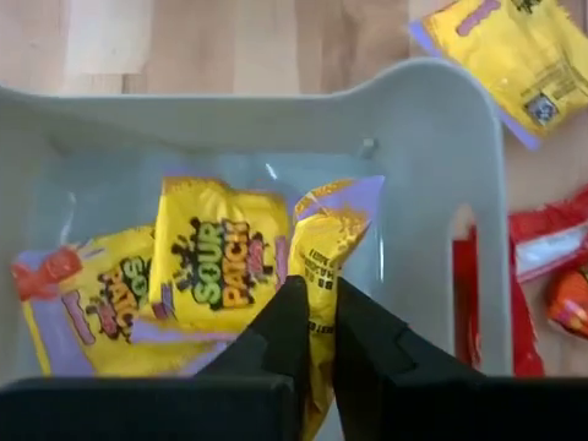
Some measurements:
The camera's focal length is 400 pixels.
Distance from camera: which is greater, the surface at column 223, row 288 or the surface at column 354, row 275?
The surface at column 354, row 275.

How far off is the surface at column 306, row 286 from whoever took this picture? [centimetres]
About 9.7 centimetres.

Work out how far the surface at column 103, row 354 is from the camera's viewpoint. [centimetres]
About 16.9 centimetres.

